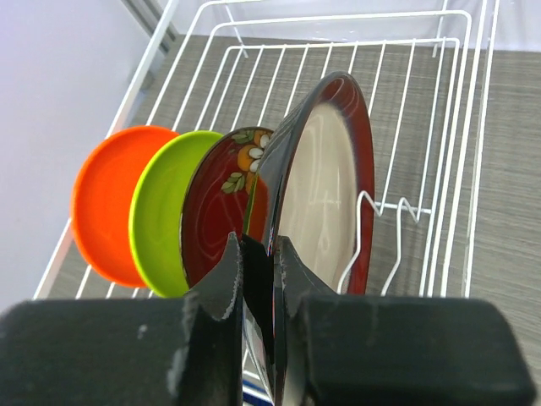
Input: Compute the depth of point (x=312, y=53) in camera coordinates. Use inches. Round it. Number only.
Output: 16
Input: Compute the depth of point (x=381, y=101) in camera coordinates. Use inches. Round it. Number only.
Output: 14
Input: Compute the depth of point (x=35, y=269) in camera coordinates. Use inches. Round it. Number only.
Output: 17
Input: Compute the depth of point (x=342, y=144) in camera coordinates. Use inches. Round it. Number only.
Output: 9
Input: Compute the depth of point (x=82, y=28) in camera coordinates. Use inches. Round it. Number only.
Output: 16
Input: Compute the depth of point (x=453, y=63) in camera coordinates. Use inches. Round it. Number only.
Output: 13
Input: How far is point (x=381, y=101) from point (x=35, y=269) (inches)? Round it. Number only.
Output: 18
